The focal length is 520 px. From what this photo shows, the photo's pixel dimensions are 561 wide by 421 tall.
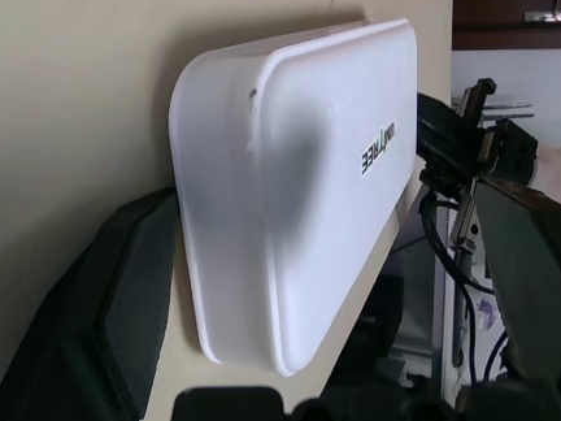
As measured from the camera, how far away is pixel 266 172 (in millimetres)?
112

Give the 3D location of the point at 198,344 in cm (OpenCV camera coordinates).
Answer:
(-2.4, 3.9, 15.2)

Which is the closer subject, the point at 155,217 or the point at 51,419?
the point at 51,419

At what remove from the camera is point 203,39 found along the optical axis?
0.139 meters

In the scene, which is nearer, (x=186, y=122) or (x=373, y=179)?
(x=186, y=122)

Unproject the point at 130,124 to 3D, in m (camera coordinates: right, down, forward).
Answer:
(-0.034, -0.019, 0.115)

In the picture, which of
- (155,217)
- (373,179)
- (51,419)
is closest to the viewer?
(51,419)

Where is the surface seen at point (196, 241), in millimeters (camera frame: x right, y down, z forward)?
(-20, 7, 126)

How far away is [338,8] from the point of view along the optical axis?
24.4 cm

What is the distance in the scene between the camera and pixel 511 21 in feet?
6.205

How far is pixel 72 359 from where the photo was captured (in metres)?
0.077

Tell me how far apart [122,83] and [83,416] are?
0.220 feet

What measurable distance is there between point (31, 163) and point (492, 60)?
221.8cm

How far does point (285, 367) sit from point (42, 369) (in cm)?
7.4

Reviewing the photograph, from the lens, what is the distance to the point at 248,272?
124 millimetres

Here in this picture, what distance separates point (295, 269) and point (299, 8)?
0.116 meters

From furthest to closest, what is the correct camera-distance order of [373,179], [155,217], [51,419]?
1. [373,179]
2. [155,217]
3. [51,419]

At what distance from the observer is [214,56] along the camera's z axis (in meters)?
0.120

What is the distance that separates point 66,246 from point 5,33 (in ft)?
0.135

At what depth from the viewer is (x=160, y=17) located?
0.122m

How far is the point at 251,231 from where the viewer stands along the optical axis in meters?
0.118

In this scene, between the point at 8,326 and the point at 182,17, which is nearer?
the point at 8,326
